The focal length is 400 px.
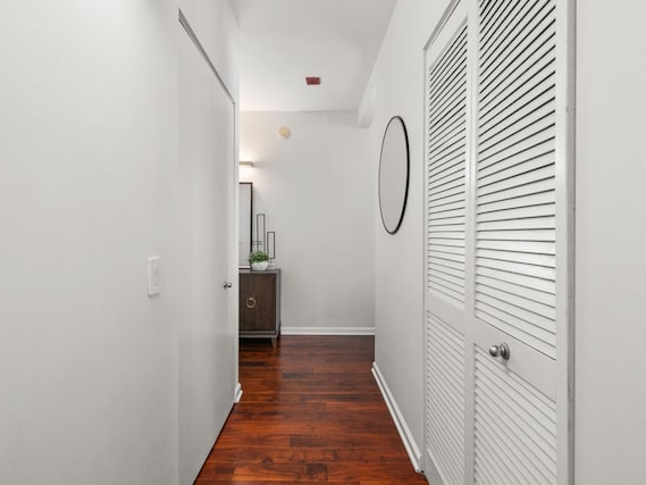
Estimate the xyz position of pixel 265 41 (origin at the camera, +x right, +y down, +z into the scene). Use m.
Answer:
(-0.43, -1.48, 2.95)

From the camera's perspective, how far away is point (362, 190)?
470 cm

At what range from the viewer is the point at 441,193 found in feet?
5.68

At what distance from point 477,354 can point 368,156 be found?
3.61 m

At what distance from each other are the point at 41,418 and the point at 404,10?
2.48 m

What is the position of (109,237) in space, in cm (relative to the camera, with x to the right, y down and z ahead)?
(-57, -1, 105)

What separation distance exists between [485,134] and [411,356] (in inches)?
50.8

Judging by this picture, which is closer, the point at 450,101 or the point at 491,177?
the point at 491,177

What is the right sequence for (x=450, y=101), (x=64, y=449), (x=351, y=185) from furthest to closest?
1. (x=351, y=185)
2. (x=450, y=101)
3. (x=64, y=449)

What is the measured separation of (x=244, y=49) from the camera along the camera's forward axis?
3.09 metres

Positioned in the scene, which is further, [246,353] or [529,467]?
[246,353]

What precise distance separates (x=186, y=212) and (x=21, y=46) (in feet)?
3.38

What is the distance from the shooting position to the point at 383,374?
119 inches

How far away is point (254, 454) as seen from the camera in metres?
2.10

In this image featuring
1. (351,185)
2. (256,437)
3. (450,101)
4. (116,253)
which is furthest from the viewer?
(351,185)

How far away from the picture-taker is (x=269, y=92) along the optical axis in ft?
13.2

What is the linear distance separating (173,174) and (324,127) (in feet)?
11.1

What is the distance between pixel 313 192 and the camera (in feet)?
15.4

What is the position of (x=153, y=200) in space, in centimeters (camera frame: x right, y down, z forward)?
(-58, -14, 135)

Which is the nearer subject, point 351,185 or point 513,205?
point 513,205

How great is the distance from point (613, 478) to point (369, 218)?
4.07 metres

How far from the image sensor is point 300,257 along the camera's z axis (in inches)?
186

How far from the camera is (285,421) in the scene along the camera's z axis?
2.48 meters
